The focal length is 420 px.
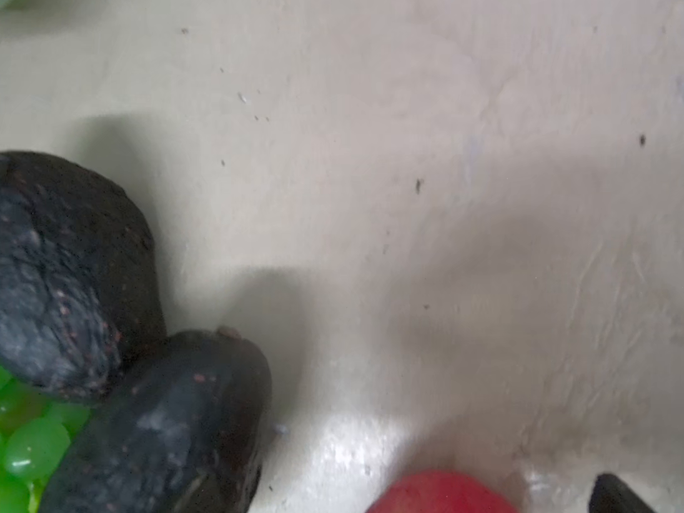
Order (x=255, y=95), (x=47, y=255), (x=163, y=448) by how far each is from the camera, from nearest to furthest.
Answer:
(x=163, y=448) → (x=47, y=255) → (x=255, y=95)

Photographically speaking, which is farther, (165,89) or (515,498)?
(165,89)

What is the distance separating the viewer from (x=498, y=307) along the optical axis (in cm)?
13.8

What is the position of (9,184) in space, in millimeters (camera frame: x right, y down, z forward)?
(-100, -21, 147)

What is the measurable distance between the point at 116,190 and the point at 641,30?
187 millimetres

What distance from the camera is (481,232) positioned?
0.140 meters

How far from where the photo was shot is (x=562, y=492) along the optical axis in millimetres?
130

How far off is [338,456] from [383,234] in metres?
0.079

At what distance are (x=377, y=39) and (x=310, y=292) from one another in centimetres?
8.9

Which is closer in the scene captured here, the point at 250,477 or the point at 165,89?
the point at 250,477

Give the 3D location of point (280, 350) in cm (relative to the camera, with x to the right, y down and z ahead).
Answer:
(-2.2, 3.4, 16.5)

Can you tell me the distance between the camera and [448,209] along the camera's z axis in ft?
0.472

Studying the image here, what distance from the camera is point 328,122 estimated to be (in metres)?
0.159

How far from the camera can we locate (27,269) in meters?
0.143

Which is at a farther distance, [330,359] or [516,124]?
[330,359]

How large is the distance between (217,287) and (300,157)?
0.057m

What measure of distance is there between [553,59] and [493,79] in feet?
0.065

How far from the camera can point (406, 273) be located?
149 millimetres

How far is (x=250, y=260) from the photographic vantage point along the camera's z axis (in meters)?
0.169

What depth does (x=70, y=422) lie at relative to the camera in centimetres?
17.2

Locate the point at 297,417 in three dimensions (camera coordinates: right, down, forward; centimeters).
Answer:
(-1.6, 5.7, 16.3)

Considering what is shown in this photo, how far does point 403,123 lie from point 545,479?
0.125 meters

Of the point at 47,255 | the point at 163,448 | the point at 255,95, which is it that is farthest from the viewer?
the point at 255,95
